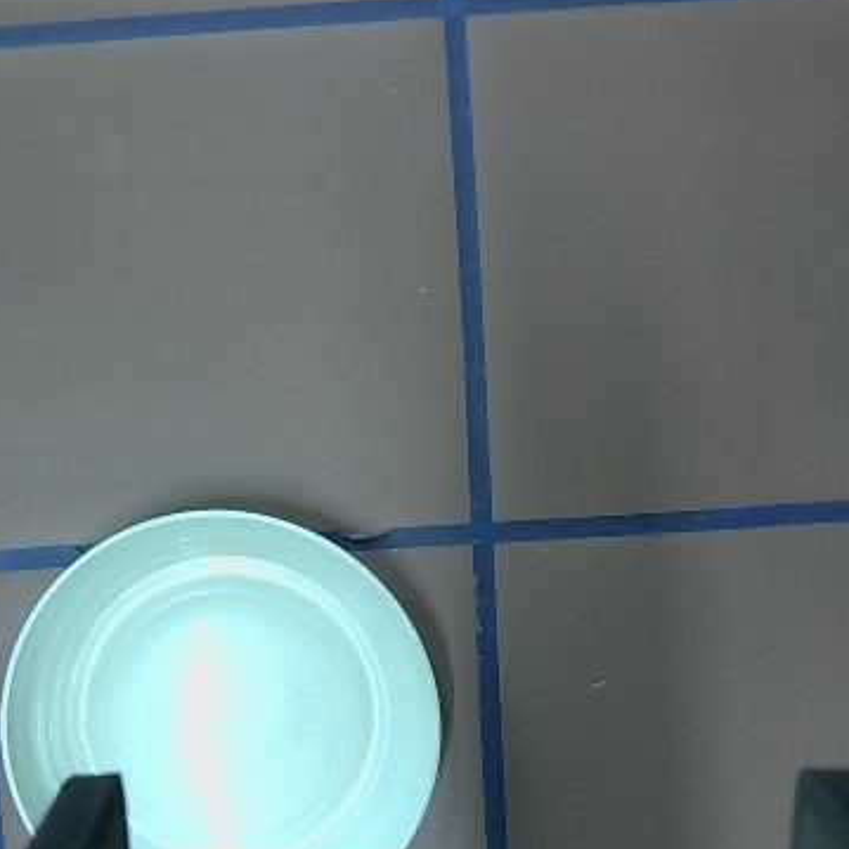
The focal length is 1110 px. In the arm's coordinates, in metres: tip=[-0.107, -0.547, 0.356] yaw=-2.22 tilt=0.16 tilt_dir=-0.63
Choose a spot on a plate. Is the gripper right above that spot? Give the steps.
Plate: at (221, 660)
Spot straight below the gripper: (424, 575)
Gap right in the image: about -0.094 m
Gap up in the image: about -0.038 m
Image right, in the arm's axes = (cos(yaw), sin(yaw)) = (cos(-2.22), sin(-2.22)) = (-0.605, -0.797)
Image up, in the arm's axes = (-sin(yaw), cos(yaw)) = (0.797, -0.605)
Move = gap right * image right + gap up * image up = -0.094 * (-0.605, -0.797) + (-0.038) * (0.797, -0.605) = (0.027, 0.098) m
Goal = tip + move = (-0.107, -0.547) + (0.027, 0.098) = (-0.080, -0.449) m
Distance to move = sqrt(0.027^2 + 0.098^2) = 0.102 m
Lined up (within 0.02 m)? 0.102 >= 0.02, so no
